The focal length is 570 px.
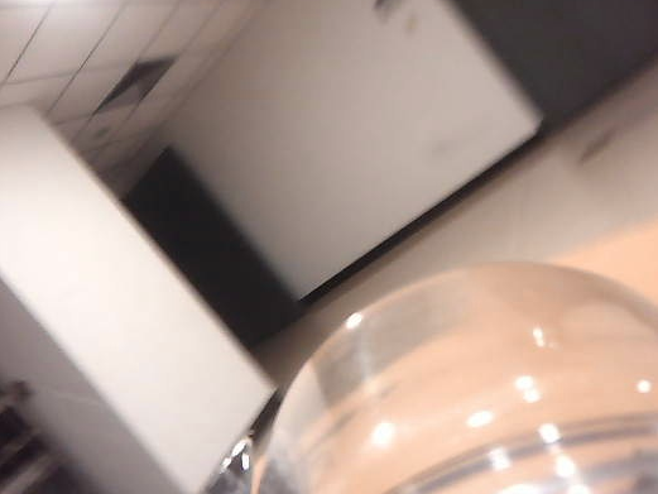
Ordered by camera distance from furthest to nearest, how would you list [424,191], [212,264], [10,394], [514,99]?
[212,264] → [424,191] → [514,99] → [10,394]

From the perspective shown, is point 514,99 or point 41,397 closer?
point 41,397

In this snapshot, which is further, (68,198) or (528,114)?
(528,114)

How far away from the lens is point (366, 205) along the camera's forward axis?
5.546 meters

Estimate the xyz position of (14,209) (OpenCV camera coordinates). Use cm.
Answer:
(-173.4, -20.9, 312.2)

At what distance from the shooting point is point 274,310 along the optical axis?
6.230 metres

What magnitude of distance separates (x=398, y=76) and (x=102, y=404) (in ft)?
11.633

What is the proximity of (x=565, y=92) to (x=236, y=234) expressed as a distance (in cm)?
335.7

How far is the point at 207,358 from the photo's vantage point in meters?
3.650

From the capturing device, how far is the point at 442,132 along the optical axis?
5.113 meters

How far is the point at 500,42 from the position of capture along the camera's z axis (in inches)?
183.61

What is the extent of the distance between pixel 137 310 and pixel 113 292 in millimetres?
178

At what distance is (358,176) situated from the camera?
5.454 metres

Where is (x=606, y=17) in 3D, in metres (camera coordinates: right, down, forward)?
(2.099, -1.741, 4.385)

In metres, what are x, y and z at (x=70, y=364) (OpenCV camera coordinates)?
(-1.384, 0.628, 3.054)

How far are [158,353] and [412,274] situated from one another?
2029 mm

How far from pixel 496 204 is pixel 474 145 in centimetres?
86.0

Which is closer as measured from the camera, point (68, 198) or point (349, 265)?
point (68, 198)

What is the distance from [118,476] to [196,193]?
3.246m

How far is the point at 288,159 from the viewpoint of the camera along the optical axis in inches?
218.79

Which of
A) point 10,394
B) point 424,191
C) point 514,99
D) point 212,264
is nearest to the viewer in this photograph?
point 10,394

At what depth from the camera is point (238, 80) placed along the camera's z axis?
17.632ft

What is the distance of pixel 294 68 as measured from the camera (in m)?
5.206
